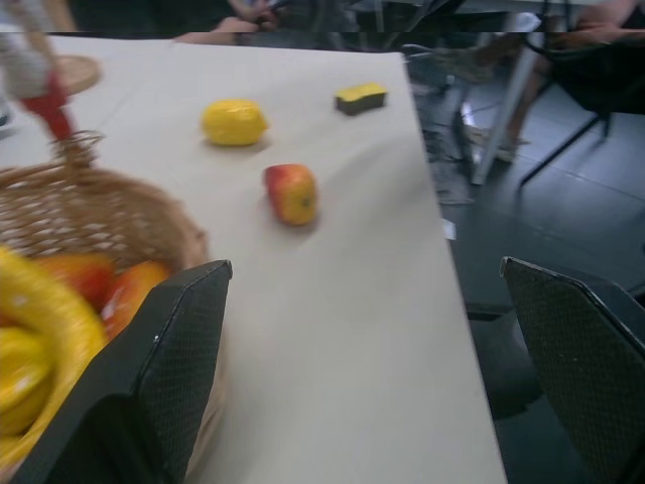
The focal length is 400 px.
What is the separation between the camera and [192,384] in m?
0.07

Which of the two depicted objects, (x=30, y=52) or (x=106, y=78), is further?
(x=106, y=78)

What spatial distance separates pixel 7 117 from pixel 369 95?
45.7cm

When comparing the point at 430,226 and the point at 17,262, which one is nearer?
the point at 17,262

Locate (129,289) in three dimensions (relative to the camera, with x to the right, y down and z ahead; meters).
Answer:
(-0.117, 0.028, 0.238)

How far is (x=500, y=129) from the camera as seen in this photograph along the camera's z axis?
1.35 m

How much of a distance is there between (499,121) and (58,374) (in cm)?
143.0

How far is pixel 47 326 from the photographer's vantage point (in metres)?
0.21

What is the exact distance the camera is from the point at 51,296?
20.9 centimetres

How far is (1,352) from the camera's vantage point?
0.20 meters

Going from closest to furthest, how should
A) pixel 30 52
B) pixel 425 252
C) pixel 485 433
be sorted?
pixel 30 52 → pixel 485 433 → pixel 425 252

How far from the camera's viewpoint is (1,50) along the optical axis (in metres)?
0.18

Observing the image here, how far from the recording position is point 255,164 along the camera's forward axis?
457 millimetres

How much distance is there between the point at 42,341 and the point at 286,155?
1.053ft

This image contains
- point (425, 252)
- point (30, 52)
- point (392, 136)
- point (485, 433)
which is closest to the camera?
point (30, 52)

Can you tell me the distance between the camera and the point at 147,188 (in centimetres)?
25.8

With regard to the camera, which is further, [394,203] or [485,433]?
[394,203]

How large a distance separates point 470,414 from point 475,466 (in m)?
0.03

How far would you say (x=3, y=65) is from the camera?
0.19 meters

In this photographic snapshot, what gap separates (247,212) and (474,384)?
0.26 meters

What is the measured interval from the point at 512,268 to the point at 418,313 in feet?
0.75

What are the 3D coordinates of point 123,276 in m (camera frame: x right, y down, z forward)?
(-0.126, 0.021, 0.250)

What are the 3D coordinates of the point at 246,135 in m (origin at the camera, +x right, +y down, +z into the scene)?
(-0.089, -0.127, 0.462)
